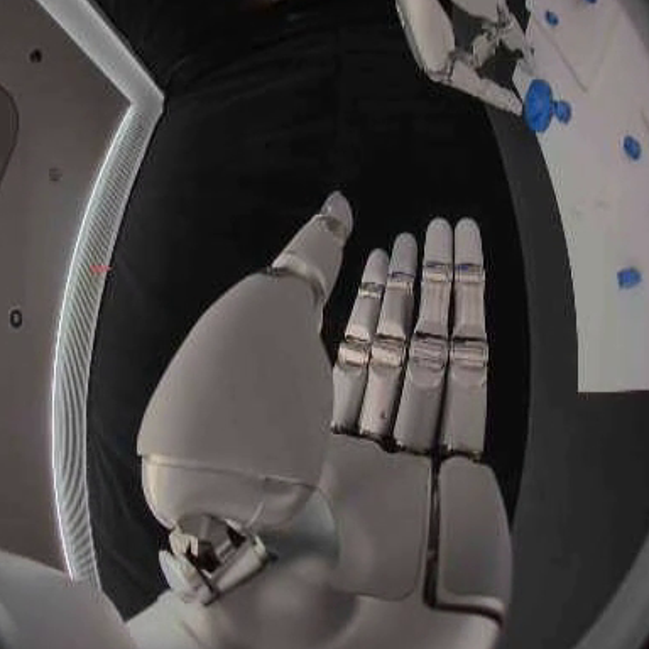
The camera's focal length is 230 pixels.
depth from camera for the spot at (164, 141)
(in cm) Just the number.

91.8

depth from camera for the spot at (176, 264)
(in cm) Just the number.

70.4

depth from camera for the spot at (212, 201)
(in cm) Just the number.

73.8

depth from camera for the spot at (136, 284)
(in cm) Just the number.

71.7

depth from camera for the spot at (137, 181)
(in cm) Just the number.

88.3

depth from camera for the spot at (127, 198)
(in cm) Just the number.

85.7

